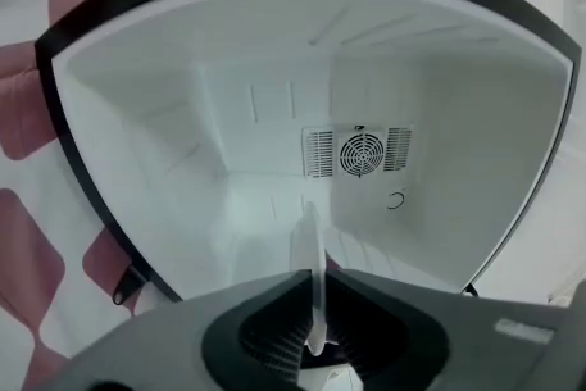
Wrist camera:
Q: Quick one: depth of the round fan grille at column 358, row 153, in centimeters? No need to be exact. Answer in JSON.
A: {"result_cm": 35}
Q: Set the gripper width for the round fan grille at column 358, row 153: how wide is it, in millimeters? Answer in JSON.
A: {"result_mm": 87}
